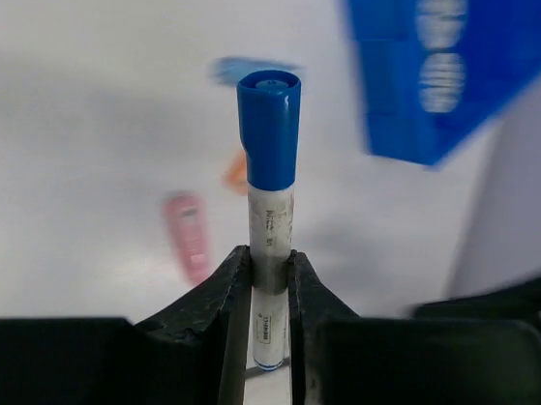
**The point at [44, 35] is how far from the camera?**
239 mm

**Which is at a greater distance from the camera, the point at [243, 87] or the point at [498, 197]?**
the point at [498, 197]

**Say which is nearer to the lens: the point at [284, 233] or the point at [480, 120].**
the point at [284, 233]

**Which is at a greater distance from the camera, the point at [403, 285] or the point at [183, 42]?**
the point at [403, 285]

**Distance from the point at [243, 87] to the point at [480, 120]?**
428 mm

**Distance, the point at [284, 233] to the point at [403, 285]?**
554 mm

